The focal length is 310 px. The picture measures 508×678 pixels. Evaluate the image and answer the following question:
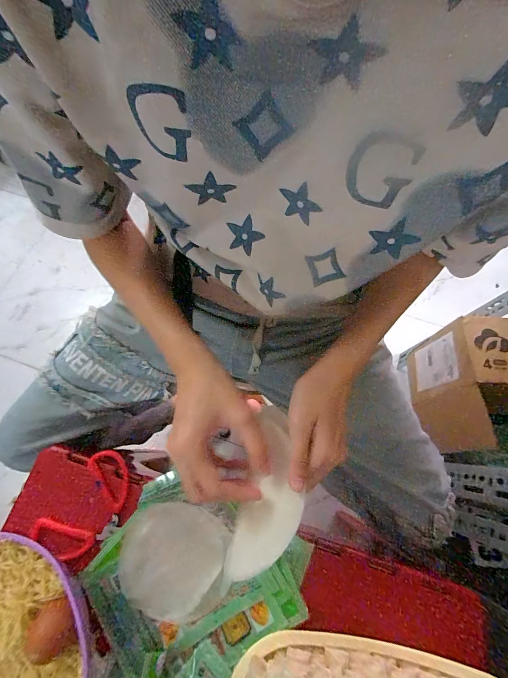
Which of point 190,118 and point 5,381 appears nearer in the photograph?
point 190,118

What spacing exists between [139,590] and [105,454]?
0.576ft

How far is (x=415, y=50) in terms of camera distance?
0.15 m

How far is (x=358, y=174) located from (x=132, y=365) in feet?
1.22

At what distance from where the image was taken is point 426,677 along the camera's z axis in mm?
315

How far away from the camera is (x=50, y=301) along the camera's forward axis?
107.1 centimetres

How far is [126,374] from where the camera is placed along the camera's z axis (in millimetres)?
440

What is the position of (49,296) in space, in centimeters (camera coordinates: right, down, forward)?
(-71.6, -14.7, 107.7)

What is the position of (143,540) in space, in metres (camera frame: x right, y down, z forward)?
(-0.144, 0.263, 0.403)

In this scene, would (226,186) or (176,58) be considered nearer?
(176,58)

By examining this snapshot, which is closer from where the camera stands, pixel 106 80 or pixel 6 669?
pixel 106 80

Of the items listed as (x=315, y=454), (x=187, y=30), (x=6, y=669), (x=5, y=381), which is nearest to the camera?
(x=187, y=30)

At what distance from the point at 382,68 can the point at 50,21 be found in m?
0.17

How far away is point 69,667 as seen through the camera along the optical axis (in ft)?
0.99

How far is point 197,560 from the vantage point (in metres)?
0.40

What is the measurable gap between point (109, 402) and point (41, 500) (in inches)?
6.14

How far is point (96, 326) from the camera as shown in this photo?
42.6 cm

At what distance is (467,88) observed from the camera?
0.15m

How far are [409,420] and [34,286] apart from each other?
48.10 inches

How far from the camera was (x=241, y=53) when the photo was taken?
0.16m

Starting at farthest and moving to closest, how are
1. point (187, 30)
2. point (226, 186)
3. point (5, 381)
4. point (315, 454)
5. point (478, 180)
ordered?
point (5, 381), point (315, 454), point (226, 186), point (478, 180), point (187, 30)

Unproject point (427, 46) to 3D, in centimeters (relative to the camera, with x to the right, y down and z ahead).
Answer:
(8.1, -13.5, 14.3)

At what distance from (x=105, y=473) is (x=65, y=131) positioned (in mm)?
410
